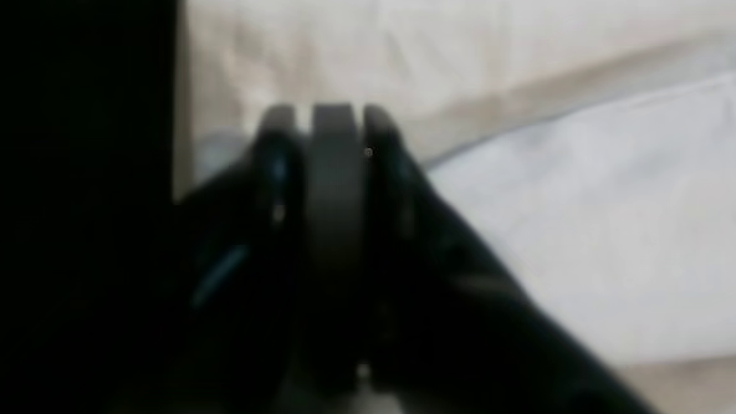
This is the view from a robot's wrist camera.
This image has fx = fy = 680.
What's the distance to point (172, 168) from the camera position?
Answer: The depth is 138 mm.
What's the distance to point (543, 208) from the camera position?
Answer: The depth is 147 mm.
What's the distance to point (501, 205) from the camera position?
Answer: The depth is 145 mm.
